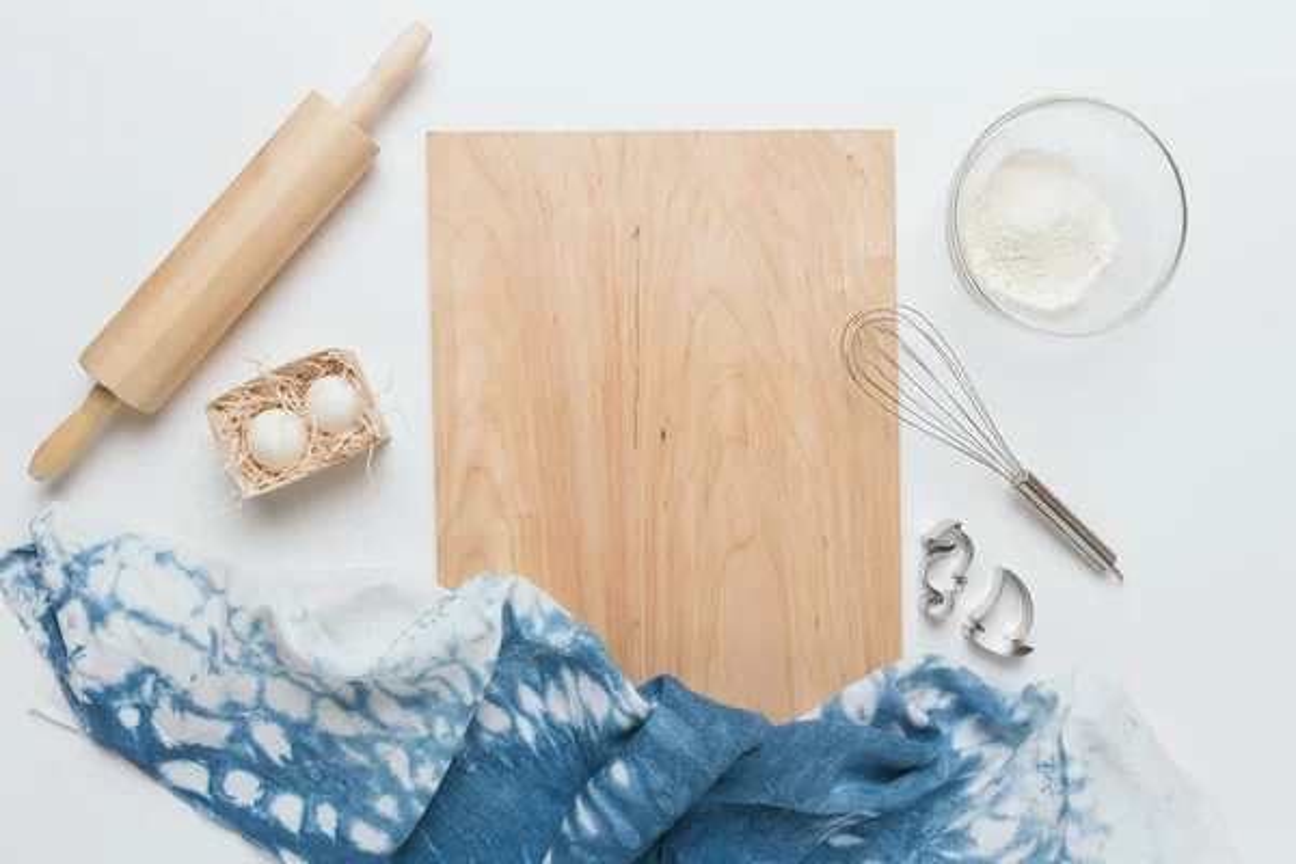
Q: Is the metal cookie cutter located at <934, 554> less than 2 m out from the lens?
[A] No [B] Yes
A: B
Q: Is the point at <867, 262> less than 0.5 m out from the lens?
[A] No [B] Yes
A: A
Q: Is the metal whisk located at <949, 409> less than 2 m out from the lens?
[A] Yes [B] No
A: A
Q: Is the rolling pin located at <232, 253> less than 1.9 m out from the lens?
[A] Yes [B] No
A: A
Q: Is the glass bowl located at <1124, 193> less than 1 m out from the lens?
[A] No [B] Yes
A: A
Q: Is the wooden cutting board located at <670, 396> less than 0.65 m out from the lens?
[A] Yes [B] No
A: B
